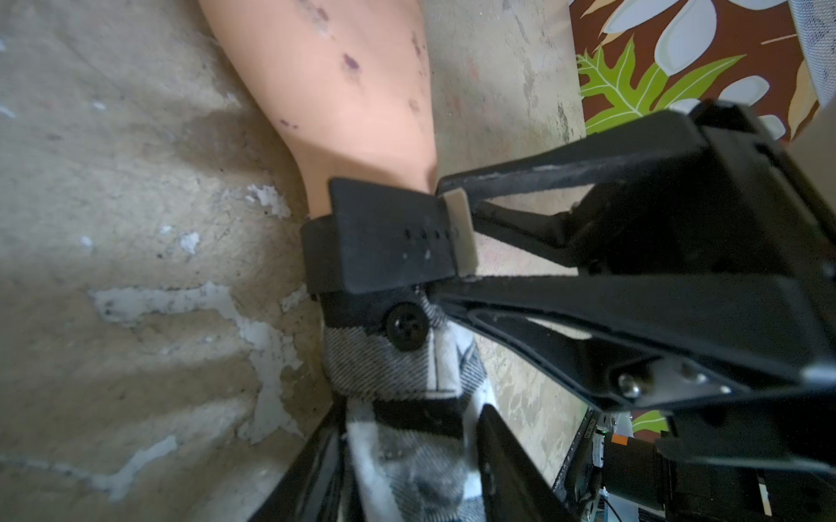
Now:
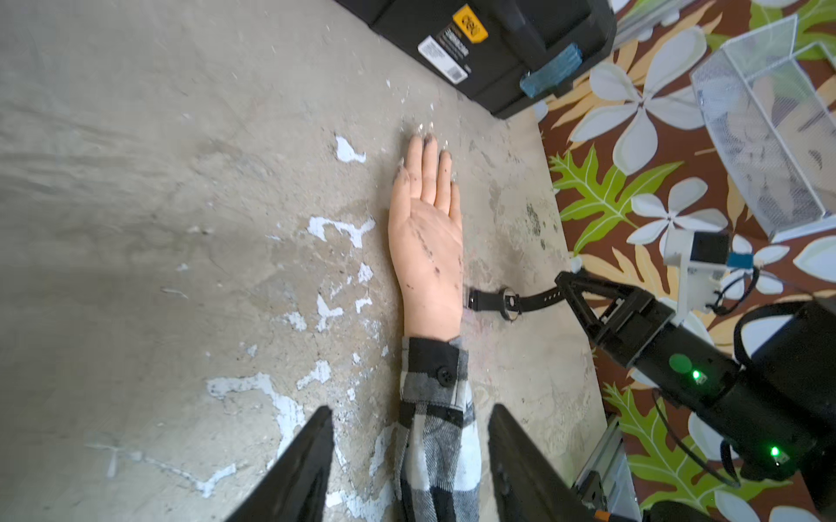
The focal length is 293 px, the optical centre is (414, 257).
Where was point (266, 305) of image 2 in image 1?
[211, 163]
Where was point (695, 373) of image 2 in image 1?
moved
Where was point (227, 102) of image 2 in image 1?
out of view
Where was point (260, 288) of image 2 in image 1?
[197, 131]
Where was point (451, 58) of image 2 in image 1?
out of view
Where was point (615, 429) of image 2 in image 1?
hidden
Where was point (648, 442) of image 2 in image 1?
hidden
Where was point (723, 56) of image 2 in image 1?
out of view
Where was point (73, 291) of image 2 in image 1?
out of view
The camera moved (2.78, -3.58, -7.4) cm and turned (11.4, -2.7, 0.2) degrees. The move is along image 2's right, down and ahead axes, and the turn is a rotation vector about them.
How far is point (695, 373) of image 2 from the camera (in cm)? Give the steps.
In image 1: it moved, so can't triangulate
Depth ~ 25.3 cm
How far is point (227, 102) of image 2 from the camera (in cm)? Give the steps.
In image 1: out of view, so can't triangulate
Depth ~ 18.6 cm
